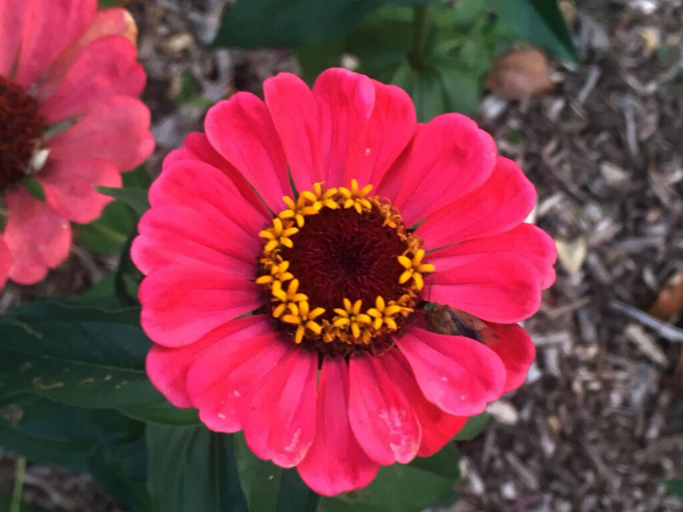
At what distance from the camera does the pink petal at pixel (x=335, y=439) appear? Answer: The pink petal at pixel (x=335, y=439) sits about 6.3 inches away.
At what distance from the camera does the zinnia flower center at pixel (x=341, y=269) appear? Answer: The zinnia flower center at pixel (x=341, y=269) sits about 6.6 inches away.
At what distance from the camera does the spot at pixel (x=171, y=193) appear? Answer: The spot at pixel (x=171, y=193) sits about 6.2 inches away.
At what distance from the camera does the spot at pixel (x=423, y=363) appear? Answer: The spot at pixel (x=423, y=363) sits about 6.4 inches away.
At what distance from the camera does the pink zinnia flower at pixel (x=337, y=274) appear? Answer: The pink zinnia flower at pixel (x=337, y=274) sits about 6.6 inches away.
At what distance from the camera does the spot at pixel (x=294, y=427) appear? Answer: The spot at pixel (x=294, y=427) sits about 6.2 inches away.
